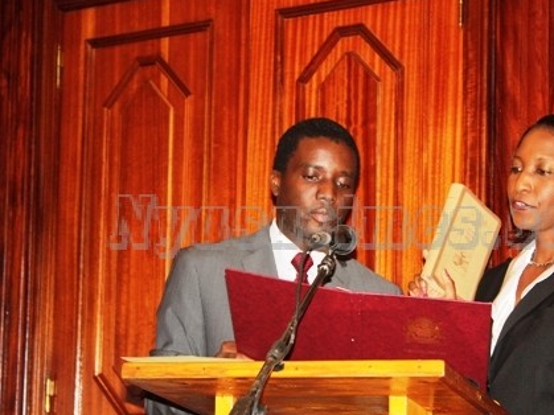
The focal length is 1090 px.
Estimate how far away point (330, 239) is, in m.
2.225
